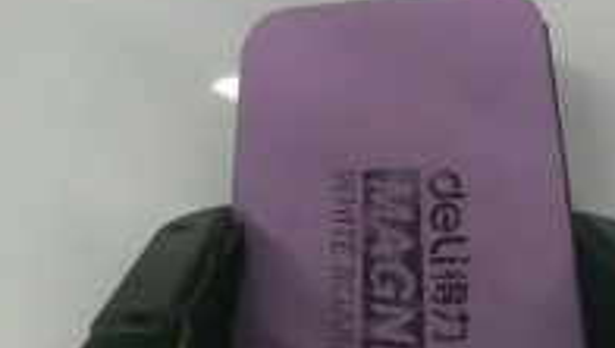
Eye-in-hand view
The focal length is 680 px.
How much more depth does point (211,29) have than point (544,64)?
Close to 6.3 cm.

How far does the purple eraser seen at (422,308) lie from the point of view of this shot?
Roughly 8.4 cm.

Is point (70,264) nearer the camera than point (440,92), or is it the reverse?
I'd say point (440,92).

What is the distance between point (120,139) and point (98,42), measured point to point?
The distance is about 2.7 cm.

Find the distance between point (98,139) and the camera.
It's about 15.0 cm away.

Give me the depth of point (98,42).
That's 16.2 cm.

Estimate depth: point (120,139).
It's roughly 14.9 cm from the lens.

